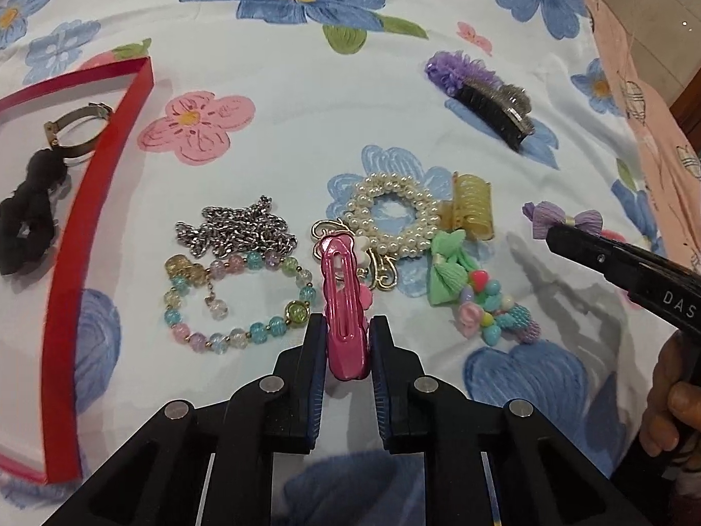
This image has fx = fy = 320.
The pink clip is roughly 0.6 inches across.
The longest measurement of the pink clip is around 2.3 inches.
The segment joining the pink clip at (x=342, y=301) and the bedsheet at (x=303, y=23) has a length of 12.6 inches.
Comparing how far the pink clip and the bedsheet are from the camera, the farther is the bedsheet.
